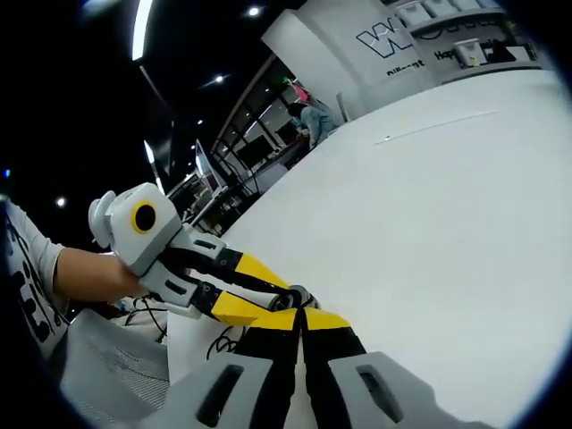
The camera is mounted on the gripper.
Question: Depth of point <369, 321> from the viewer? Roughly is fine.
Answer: 102 millimetres

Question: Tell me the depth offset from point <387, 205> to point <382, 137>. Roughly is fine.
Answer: 192 millimetres

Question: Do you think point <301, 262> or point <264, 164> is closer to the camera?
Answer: point <301, 262>

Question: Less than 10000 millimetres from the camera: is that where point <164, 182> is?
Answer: yes

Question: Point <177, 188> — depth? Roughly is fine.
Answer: 4302 millimetres

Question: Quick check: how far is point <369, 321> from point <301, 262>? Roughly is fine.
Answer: 113 millimetres

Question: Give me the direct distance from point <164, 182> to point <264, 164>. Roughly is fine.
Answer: 3404 millimetres

